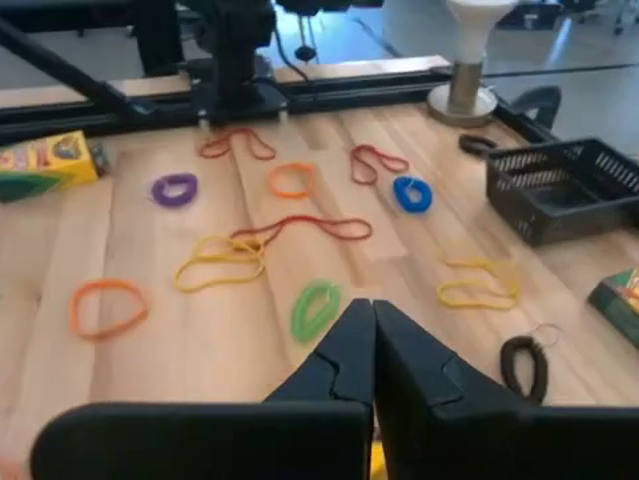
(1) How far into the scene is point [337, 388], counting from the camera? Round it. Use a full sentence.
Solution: The depth at point [337, 388] is 6 centimeters.
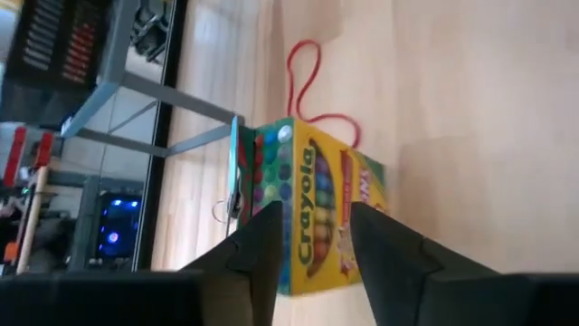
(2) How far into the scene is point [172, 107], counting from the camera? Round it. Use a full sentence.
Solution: The depth at point [172, 107] is 49 centimeters.
